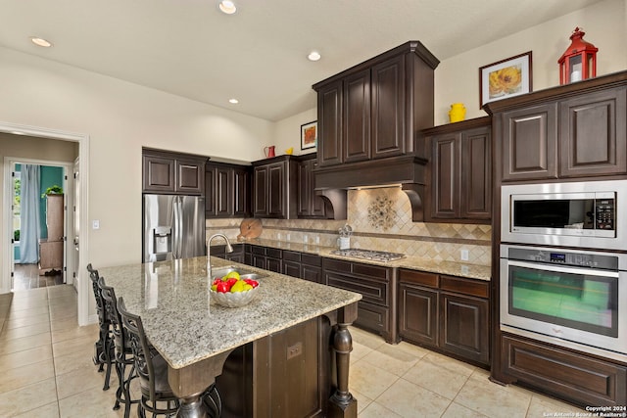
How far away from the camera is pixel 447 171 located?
2.93 meters

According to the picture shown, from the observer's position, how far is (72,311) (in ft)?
13.2

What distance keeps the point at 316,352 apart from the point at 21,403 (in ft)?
7.40

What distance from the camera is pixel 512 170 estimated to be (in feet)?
7.52

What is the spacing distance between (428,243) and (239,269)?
7.04ft

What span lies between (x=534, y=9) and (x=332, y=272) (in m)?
3.21

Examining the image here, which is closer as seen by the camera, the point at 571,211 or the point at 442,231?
the point at 571,211

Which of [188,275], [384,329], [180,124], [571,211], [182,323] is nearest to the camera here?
[182,323]

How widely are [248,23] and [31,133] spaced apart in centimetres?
283

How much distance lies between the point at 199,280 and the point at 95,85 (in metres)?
3.09

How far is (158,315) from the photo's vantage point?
63.0 inches

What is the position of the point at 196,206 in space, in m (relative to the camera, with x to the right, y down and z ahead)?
(-1.81, -0.05, 4.43)

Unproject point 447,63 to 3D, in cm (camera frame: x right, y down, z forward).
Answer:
(150, -164, 323)

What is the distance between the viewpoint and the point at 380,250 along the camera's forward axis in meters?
3.83

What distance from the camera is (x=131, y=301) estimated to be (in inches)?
72.8

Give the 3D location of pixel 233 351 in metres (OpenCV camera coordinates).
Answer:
(-0.45, 0.80, 1.61)

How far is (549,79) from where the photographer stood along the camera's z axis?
259cm

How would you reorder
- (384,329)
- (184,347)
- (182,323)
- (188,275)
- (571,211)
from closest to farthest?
(184,347), (182,323), (571,211), (188,275), (384,329)

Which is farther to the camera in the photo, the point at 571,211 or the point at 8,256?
the point at 8,256

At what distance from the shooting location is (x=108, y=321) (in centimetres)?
215

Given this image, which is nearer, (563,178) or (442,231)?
(563,178)

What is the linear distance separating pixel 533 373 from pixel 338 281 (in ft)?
6.49

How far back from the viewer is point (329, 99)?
3.65 m
